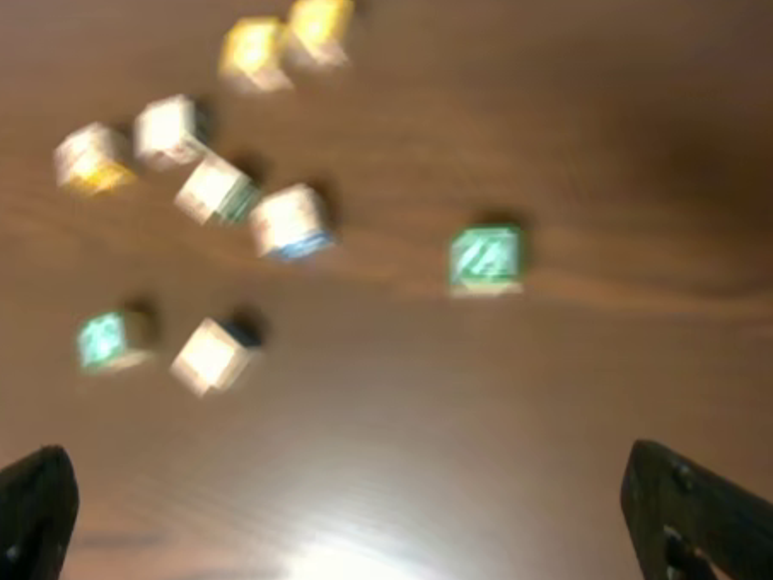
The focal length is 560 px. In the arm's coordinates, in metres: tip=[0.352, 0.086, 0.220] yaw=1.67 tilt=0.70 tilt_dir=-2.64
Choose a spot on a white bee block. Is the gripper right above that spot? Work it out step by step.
White bee block: at (292, 232)
Going straight down, the gripper lands at: (470, 432)
Offset right in the picture ~ -0.094 m
Offset up in the picture ~ 0.115 m
Picture right, in the arm's axes = (cos(yaw), sin(yaw)) = (cos(1.67), sin(1.67)) = (-0.099, 0.995)
Picture up, in the arm's axes = (-sin(yaw), cos(yaw)) = (-0.995, -0.099)
Move = offset right * picture right + offset up * picture up = -0.094 * (-0.099, 0.995) + 0.115 * (-0.995, -0.099) = (-0.105, -0.105) m
New position = tip + move = (0.352, 0.086) + (-0.105, -0.105) = (0.247, -0.019) m
Distance to move = sqrt((-0.105)**2 + (-0.105)**2) = 0.148 m
Lined up (within 0.02 m)? 0.148 >= 0.02, so no
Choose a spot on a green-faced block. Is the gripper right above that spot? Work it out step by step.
Green-faced block: at (485, 255)
Going straight down, the gripper lands at: (470, 432)
Offset right in the picture ~ 0.015 m
Offset up in the picture ~ 0.093 m
Picture right, in the arm's axes = (cos(yaw), sin(yaw)) = (cos(1.67), sin(1.67)) = (-0.099, 0.995)
Picture up, in the arm's axes = (-sin(yaw), cos(yaw)) = (-0.995, -0.099)
Move = offset right * picture right + offset up * picture up = 0.015 * (-0.099, 0.995) + 0.093 * (-0.995, -0.099) = (-0.094, 0.006) m
New position = tip + move = (0.352, 0.086) + (-0.094, 0.006) = (0.258, 0.092) m
Distance to move = sqrt((-0.094)**2 + 0.006**2) = 0.094 m
Lined up (within 0.02 m)? 0.094 >= 0.02, so no
